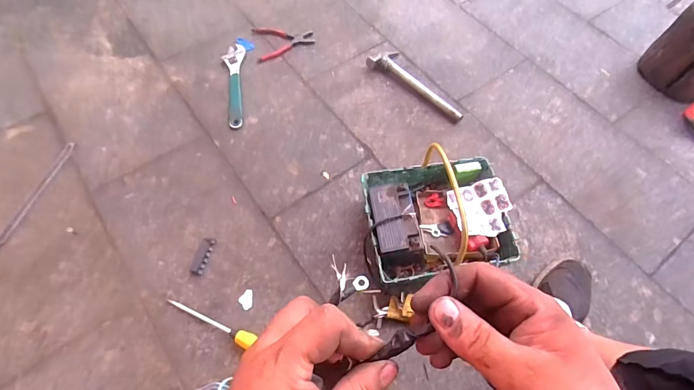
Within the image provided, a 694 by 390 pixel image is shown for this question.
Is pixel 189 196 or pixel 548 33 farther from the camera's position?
pixel 548 33

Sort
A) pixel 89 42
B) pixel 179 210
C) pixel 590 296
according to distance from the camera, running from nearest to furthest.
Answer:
pixel 590 296, pixel 179 210, pixel 89 42

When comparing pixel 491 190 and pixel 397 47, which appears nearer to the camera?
pixel 491 190

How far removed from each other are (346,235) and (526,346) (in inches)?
24.47

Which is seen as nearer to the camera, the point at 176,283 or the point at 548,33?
the point at 176,283

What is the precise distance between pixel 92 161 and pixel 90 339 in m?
0.430

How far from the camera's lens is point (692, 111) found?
1.005 meters

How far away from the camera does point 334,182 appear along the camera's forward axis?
89.2 cm

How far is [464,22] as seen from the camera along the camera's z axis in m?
1.198

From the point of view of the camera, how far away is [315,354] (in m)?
0.215

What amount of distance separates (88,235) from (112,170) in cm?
16.8

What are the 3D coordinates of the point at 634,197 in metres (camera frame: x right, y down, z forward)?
(0.711, 0.005, 0.909)

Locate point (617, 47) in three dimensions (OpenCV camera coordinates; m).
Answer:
(0.857, -0.466, 1.164)

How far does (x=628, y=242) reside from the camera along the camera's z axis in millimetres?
841

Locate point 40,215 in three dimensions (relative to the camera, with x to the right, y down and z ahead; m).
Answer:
(-0.699, 0.046, 0.838)

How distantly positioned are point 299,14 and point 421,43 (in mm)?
405

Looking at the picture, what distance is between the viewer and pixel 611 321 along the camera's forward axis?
2.488ft

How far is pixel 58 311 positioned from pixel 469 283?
844 mm

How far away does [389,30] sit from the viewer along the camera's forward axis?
1163 mm

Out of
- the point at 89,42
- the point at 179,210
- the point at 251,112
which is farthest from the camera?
the point at 89,42

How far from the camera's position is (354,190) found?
88.0 centimetres

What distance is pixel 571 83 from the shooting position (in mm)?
1077

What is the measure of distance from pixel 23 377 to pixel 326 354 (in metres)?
0.780
